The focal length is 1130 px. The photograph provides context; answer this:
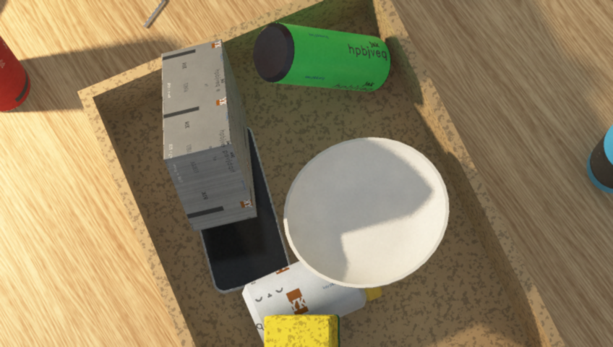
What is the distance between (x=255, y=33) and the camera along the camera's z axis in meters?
1.059

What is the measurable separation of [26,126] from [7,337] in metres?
0.206

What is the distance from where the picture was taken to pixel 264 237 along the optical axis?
1061 mm

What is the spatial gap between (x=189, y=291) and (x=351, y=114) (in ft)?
0.760

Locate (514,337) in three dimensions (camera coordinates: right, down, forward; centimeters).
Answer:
(19.1, 15.1, 103.9)

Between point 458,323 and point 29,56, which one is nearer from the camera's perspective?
point 458,323

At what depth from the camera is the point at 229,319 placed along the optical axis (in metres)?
1.049

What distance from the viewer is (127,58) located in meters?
1.124

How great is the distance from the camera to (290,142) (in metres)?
1.094

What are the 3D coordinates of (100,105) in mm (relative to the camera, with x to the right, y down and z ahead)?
(-194, -64, 1059)

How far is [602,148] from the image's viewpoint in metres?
1.020

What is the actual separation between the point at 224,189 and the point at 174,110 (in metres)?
0.083

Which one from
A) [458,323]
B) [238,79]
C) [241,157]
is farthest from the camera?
[238,79]

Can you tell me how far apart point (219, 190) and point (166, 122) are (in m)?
0.074

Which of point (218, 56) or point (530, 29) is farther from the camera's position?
point (530, 29)

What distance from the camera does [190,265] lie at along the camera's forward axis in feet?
3.489

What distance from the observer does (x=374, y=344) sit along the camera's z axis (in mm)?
1040
